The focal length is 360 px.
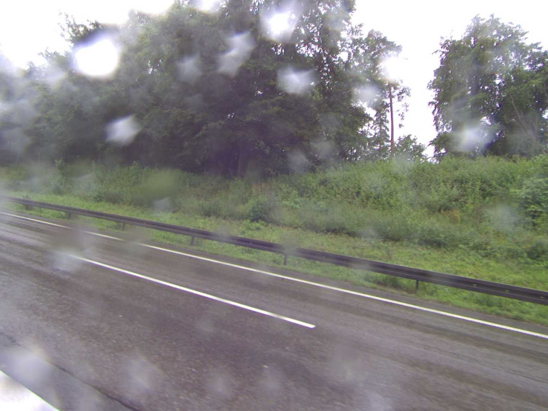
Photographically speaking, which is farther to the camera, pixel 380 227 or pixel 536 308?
pixel 380 227

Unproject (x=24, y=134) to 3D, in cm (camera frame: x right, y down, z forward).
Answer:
(-2713, -743, 3847)

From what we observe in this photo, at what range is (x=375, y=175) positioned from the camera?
705 inches

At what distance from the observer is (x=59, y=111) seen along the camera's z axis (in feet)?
87.7

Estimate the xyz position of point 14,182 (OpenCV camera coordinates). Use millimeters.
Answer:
(-19280, -1658, 26169)

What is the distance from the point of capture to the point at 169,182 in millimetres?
23016

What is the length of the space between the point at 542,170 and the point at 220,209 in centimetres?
1400

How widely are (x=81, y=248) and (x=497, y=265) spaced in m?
11.9

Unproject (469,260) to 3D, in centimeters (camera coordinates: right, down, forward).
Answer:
(596, 163, 1140)

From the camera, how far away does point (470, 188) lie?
15.8 m

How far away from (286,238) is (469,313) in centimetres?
687

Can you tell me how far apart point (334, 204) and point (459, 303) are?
800cm

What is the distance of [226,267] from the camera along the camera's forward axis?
32.9 feet

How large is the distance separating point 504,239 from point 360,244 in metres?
4.53

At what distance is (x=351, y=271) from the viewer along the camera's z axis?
443 inches

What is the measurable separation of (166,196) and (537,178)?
1601 centimetres

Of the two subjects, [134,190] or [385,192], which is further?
[134,190]

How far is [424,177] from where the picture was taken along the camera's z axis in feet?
57.2

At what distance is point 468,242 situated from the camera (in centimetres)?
1235

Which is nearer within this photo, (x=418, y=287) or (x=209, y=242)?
(x=418, y=287)

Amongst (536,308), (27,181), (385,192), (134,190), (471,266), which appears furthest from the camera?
(27,181)

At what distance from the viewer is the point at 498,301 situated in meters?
9.36

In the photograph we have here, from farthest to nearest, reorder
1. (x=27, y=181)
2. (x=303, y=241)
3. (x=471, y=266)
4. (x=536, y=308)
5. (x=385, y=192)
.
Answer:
(x=27, y=181) → (x=385, y=192) → (x=303, y=241) → (x=471, y=266) → (x=536, y=308)
